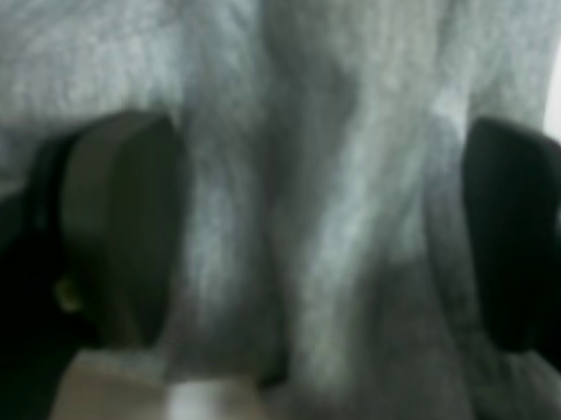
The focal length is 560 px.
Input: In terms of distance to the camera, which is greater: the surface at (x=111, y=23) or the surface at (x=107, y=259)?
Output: That would be the surface at (x=111, y=23).
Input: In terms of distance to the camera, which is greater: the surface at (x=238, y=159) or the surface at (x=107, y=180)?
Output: That would be the surface at (x=238, y=159).
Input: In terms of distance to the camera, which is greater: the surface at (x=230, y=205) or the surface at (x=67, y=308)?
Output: That would be the surface at (x=230, y=205).
